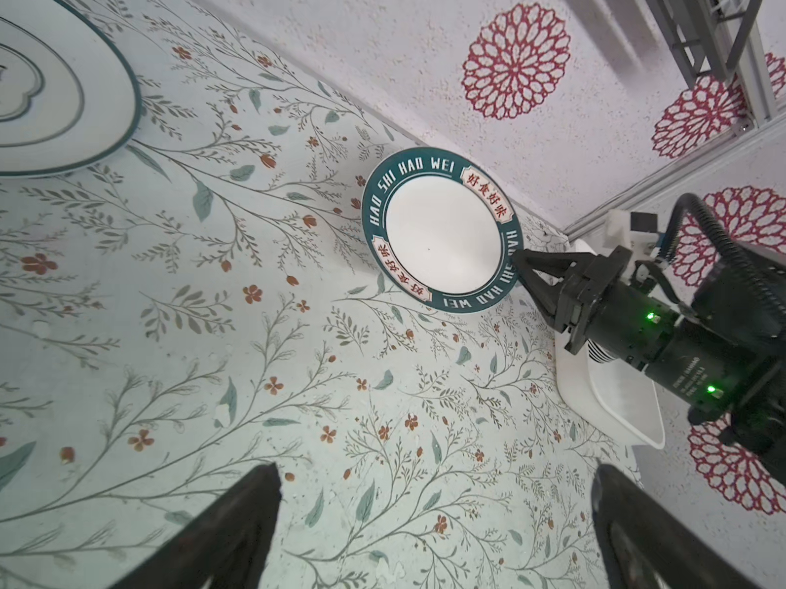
How far are the pincers' tips from the ribbed black hose at 730,251? Approx. 238 millimetres
how far is the teal-rimmed plate at 440,220 off the gripper centerline, left or right? Right by 1 millimetre
In the direction the gripper is pointing, how far off is the teal-rimmed plate at 440,220? Approx. 279 millimetres
